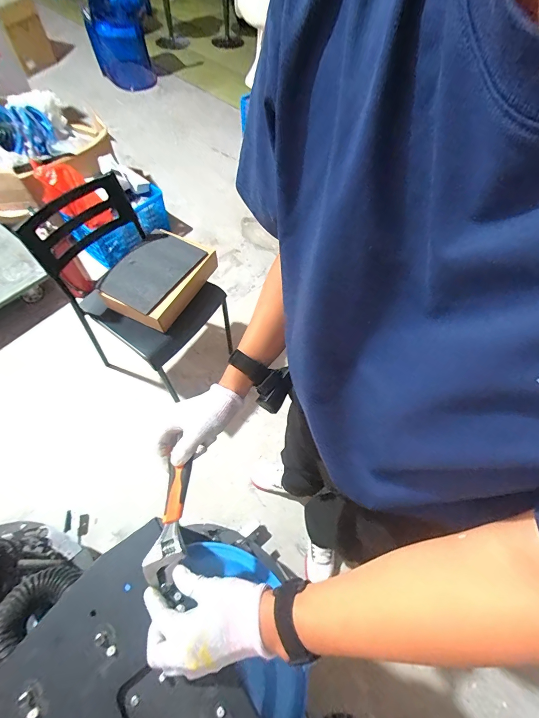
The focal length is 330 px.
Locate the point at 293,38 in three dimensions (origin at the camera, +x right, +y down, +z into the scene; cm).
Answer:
(1.5, -19.8, 20.6)

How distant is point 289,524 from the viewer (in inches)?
49.01

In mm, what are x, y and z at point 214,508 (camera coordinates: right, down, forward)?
(-212, 576, 1282)

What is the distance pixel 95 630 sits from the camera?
37.6cm

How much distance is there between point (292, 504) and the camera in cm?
127.7

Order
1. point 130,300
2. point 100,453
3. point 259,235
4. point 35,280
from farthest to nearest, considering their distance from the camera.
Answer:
point 259,235 → point 100,453 → point 35,280 → point 130,300

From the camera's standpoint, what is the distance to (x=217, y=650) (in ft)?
1.068

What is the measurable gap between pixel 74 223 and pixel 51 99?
142.5cm

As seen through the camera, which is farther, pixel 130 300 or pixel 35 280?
pixel 35 280

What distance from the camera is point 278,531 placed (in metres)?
1.238

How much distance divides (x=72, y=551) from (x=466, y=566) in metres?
1.241

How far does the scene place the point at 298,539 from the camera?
1216mm

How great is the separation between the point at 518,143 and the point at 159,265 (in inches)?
46.78

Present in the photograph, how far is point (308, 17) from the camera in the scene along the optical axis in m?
0.198

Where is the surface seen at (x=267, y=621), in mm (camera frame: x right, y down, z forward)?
(-2, 261, 330)

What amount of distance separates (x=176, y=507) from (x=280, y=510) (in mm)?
947

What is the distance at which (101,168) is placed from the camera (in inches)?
68.10

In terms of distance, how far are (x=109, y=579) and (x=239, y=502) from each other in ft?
3.078

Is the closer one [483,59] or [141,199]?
[483,59]

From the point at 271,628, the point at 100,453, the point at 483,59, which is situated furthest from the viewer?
the point at 100,453

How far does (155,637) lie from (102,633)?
72mm

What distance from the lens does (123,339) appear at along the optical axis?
3.566ft

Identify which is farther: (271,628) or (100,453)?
(100,453)
